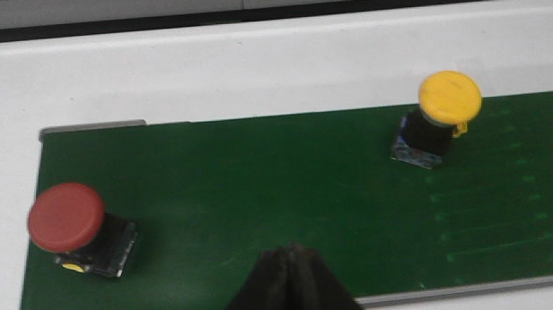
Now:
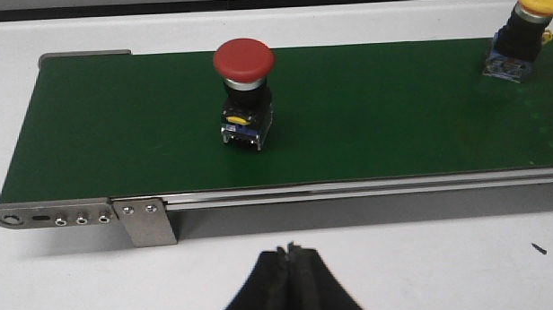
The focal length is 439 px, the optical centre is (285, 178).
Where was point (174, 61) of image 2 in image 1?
[193, 133]
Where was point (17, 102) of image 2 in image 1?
[16, 157]
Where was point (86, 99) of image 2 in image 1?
[99, 189]
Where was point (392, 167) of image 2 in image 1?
[444, 280]
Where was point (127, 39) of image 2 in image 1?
[131, 68]
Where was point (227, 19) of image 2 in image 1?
[242, 36]
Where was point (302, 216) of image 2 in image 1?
hidden
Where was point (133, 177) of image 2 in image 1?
[161, 299]
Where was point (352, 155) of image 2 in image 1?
[399, 263]
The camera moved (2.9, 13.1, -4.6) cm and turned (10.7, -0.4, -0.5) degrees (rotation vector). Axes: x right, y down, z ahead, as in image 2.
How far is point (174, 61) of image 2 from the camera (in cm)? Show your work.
Match in image 1: (193, 133)
Lens distortion: small
With the camera's turn undone = (193, 133) rotated by (-10.7, 0.4, 0.5) degrees = (196, 214)
Disparity in y = 214 - 61 = 153 px
Pixels from centre = 214 - 178 = 36 px
Depth = (focal length · move down - pixels from centre · move ahead) / disparity = (439 · 13.1 - 36 · (-4.6)) / 153 = (5750.9 - (-165.6)) / 153 = 5916.5 / 153 = 38.7 cm
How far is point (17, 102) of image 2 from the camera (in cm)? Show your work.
Match in image 1: (16, 157)
Lens distortion: small
With the camera's turn undone = (16, 157) rotated by (-10.7, 0.4, 0.5) degrees = (18, 237)
Disparity in y = 237 - 102 = 135 px
Pixels from centre = 237 - 178 = 59 px
Depth = (focal length · move down - pixels from centre · move ahead) / disparity = (439 · 13.1 - 59 · (-4.6)) / 135 = (5750.9 - (-271.4)) / 135 = 6022.3 / 135 = 44.6 cm
